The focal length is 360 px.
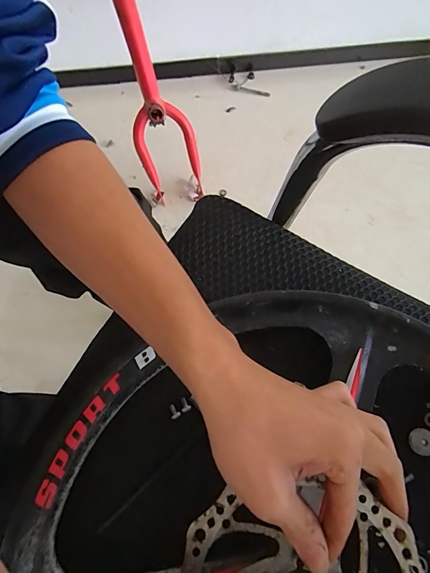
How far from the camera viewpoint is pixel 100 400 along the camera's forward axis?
0.989ft

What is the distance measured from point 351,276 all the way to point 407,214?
2.005 feet

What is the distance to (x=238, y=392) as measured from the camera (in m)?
0.20

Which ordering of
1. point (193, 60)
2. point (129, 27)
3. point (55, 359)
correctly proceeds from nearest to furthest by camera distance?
point (129, 27) < point (55, 359) < point (193, 60)

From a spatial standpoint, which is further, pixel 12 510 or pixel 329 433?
pixel 12 510

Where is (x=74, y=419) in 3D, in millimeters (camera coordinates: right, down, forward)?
(-111, 107, 294)

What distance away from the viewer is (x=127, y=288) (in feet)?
0.73

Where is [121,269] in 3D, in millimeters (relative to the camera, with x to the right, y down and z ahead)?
(-56, -10, 224)

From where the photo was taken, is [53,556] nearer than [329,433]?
No

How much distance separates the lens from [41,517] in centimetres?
27.8

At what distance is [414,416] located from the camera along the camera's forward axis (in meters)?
0.31

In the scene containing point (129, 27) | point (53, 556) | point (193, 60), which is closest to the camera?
point (53, 556)

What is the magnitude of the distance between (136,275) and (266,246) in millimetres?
173

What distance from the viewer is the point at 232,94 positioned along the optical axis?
1003 millimetres

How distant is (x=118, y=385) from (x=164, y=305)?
12.9 centimetres

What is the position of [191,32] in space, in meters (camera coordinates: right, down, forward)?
(-0.057, -0.653, 0.921)

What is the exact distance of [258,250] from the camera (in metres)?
0.35

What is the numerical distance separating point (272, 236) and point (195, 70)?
2.838ft

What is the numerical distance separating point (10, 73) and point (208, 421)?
0.23 metres

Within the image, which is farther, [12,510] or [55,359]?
[55,359]

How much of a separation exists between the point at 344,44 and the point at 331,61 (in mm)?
53

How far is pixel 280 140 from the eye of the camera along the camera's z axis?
0.94 m

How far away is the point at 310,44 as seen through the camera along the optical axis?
96.9 cm
